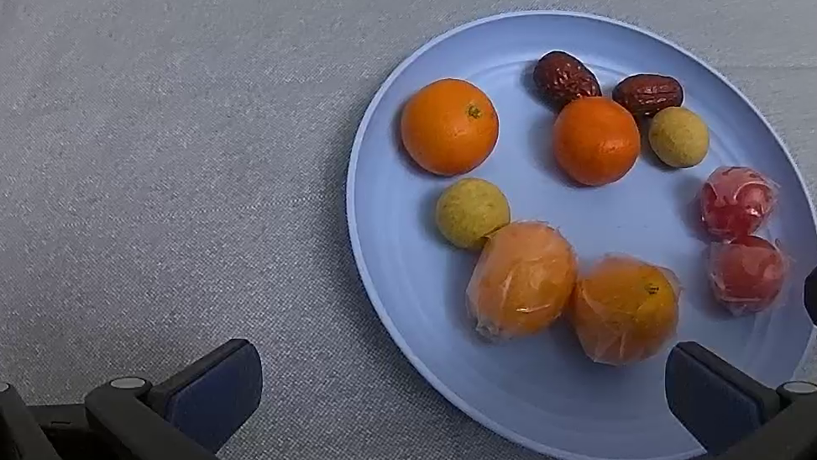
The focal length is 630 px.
**Starting at the red fruit @ column 735, row 197 in the picture, which direction, right or left, leads horizontally to the orange fruit @ column 451, row 129?
Options: right | left**
left

**In the camera view, does sliding the orange fruit @ column 451, row 129 away from the red fruit @ column 735, row 197 mean moving it left or right?
Options: right | left**
left

**For a narrow frame that holds only half the photo, left or right, which half should go in so the part of the blue plate @ column 535, row 390 is excluded?
Options: right | left**
left

